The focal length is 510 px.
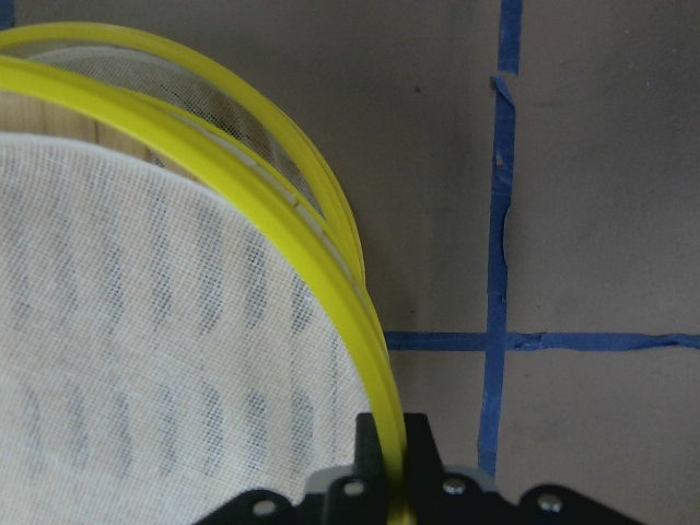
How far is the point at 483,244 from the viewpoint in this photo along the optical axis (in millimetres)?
254

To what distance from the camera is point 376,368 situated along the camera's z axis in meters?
0.137

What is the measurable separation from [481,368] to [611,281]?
78 mm

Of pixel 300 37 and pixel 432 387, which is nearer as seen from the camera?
pixel 300 37

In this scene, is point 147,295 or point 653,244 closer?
point 147,295

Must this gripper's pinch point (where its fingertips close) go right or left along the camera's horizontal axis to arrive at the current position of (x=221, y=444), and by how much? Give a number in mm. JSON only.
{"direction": "left", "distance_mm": 63}

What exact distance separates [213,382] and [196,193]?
0.245 feet

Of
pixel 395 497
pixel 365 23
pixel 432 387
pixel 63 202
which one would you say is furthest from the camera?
pixel 432 387

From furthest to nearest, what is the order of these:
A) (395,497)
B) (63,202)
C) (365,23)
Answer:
(365,23) > (63,202) > (395,497)

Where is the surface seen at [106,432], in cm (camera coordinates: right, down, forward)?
(-10.1, 7.0, 20.8)

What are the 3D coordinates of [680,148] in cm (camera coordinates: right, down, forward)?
(15.8, -5.5, 24.4)

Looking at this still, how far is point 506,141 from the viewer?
24.5 centimetres

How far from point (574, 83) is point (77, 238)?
225 mm

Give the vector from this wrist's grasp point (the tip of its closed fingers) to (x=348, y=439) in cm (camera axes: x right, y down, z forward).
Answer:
(-1.3, 0.4, 1.8)

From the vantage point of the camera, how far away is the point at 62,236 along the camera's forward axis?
0.181 metres

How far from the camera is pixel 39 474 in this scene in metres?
0.209

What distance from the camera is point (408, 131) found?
24.6cm

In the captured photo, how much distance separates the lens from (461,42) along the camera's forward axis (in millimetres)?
238

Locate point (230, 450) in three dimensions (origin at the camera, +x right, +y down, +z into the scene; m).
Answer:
(-0.048, 0.073, 0.198)

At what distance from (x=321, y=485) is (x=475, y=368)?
6.31 inches

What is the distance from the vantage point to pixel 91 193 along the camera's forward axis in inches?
6.78

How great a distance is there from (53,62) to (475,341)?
239 millimetres

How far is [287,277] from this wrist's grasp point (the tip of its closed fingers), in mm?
63

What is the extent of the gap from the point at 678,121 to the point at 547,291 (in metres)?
0.101

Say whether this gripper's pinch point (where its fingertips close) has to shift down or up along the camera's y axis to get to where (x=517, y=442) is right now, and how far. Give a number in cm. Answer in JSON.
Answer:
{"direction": "down", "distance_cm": 3.9}

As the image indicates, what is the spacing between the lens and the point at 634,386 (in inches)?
10.43

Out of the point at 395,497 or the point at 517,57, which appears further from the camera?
the point at 517,57
